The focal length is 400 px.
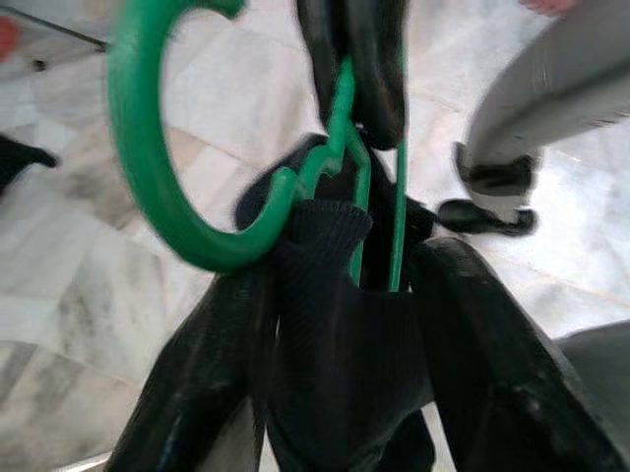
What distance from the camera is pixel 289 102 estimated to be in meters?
0.987

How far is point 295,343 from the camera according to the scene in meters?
0.083

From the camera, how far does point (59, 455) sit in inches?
37.37

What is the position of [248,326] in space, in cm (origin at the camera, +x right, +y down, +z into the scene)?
(-1.1, 1.4, 6.3)

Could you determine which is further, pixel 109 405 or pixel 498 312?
pixel 109 405

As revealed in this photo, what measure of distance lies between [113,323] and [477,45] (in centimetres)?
110.2

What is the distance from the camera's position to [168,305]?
95.6 cm

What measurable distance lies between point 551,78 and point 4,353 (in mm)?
1303

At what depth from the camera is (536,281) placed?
809 millimetres

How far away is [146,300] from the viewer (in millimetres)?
971

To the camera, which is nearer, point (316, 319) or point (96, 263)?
point (316, 319)

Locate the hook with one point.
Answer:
(138, 147)

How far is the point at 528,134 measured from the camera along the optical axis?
334 millimetres

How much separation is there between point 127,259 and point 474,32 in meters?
1.010

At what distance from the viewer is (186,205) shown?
2.45 inches

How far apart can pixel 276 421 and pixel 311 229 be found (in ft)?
0.186

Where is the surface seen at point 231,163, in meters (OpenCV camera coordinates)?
(-0.216, -0.178, 0.990)
